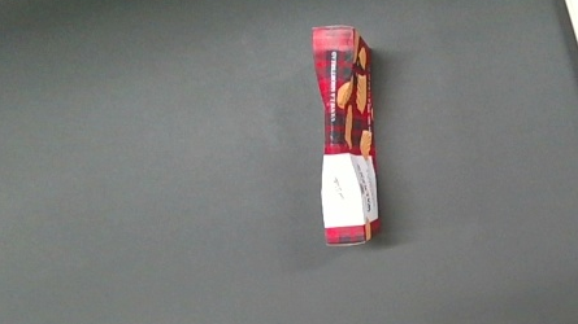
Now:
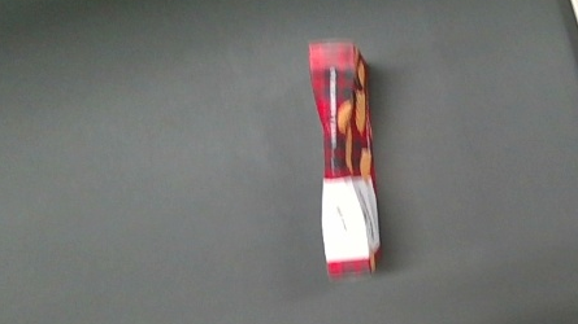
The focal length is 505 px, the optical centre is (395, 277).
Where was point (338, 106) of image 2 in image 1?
[338, 84]
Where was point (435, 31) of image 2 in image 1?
[434, 20]
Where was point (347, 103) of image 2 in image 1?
[347, 82]
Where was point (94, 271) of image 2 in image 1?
[116, 238]
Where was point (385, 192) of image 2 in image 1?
[384, 169]
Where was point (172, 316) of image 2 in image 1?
[185, 282]
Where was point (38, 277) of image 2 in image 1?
[66, 243]
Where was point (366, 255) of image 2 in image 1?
[362, 224]
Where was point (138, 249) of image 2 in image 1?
[156, 218]
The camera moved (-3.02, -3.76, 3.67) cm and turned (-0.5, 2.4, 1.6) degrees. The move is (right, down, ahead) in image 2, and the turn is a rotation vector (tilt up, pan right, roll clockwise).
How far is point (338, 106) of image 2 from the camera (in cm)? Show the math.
Match in image 1: (338, 84)
Lens distortion: small
Corrected for the turn = (338, 84) rotated by (0.5, -2.4, -1.6) degrees = (311, 80)
Shift in x = 311 − 338 = -27 px
Pixels from centre = 311 − 395 = -84 px
Depth = (focal length × move right − pixels from centre × move ahead) / shift = (505 × (-3.02) − (-84) × 3.67) / (-27) = (-1525.1 − (-308.28)) / (-27) = -1216.82 / (-27) = 45.1 cm
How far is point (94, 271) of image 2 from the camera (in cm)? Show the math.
Match in image 1: (116, 238)
Lens distortion: small
Corrected for the turn = (116, 238) rotated by (0.5, -2.4, -1.6) degrees = (86, 241)
Shift in y = 241 − 271 = -30 px
Pixels from centre = 241 − 277 = -36 px
Depth = (focal length × move down − pixels from centre × move ahead) / shift = (505 × (-3.76) − (-36) × 3.67) / (-30) = (-1898.8 − (-132.12)) / (-30) = -1766.68 / (-30) = 58.9 cm
